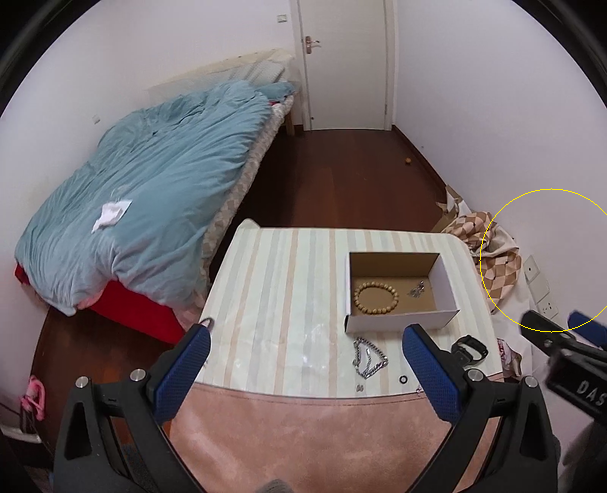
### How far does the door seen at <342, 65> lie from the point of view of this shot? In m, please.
1.609 meters

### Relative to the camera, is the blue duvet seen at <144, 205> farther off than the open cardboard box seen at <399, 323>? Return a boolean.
true

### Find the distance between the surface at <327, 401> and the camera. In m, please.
0.299 meters

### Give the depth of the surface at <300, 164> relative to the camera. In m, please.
1.674 meters

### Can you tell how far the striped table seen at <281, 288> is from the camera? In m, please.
0.440 meters

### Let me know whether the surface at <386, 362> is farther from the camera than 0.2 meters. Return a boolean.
true

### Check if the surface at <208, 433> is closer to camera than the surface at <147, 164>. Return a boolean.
true

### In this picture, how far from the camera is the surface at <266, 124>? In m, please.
1.066 meters

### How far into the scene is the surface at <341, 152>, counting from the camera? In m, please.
1.780 meters

